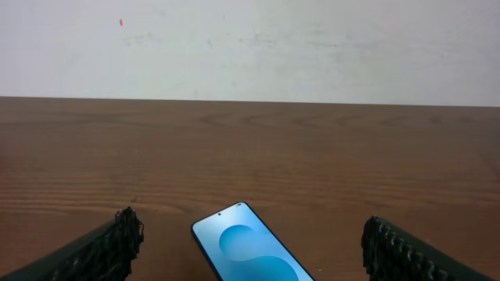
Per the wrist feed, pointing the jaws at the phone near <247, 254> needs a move down.
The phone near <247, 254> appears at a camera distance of 10.3 in.
